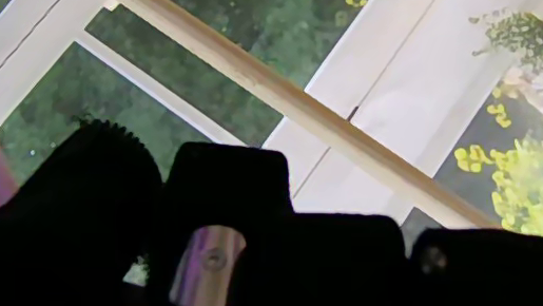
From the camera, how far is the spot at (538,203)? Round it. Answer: Around 19 inches
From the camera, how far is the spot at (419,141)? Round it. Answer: Around 19 inches
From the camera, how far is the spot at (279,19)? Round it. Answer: Around 21 inches
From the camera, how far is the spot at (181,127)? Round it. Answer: Around 20 inches
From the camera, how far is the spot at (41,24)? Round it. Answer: Around 22 inches
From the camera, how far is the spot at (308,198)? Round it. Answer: Around 20 inches
